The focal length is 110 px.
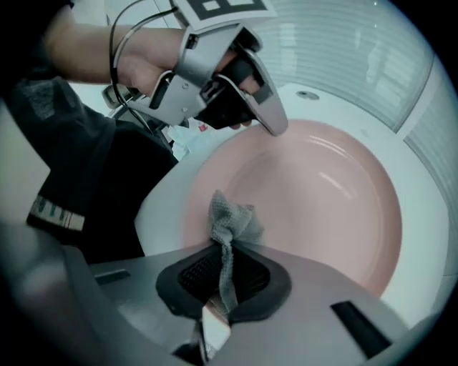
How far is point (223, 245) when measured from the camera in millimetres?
93

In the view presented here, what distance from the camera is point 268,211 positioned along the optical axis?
0.118 metres

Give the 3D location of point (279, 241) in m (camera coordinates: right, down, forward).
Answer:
(0.054, 0.060, 0.101)

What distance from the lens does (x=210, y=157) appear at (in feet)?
0.407

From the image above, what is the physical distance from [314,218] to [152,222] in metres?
0.231

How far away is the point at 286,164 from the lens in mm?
130

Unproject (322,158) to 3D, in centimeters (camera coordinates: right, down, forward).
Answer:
(12.4, -3.5, 11.4)

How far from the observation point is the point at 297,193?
4.60 inches

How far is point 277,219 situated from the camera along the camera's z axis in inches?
4.38

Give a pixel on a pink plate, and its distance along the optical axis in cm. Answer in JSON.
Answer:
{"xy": [322, 193], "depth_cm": 10.7}

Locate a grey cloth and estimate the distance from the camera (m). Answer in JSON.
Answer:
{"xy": [233, 222], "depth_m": 0.101}

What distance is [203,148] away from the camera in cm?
19.2

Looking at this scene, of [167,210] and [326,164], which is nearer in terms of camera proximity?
[326,164]

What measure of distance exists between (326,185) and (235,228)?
0.402ft

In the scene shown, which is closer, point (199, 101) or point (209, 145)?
point (199, 101)

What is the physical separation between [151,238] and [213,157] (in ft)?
0.516

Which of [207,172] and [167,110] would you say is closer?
[167,110]

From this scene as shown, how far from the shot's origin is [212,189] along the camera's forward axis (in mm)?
122

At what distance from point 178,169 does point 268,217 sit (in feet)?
0.552
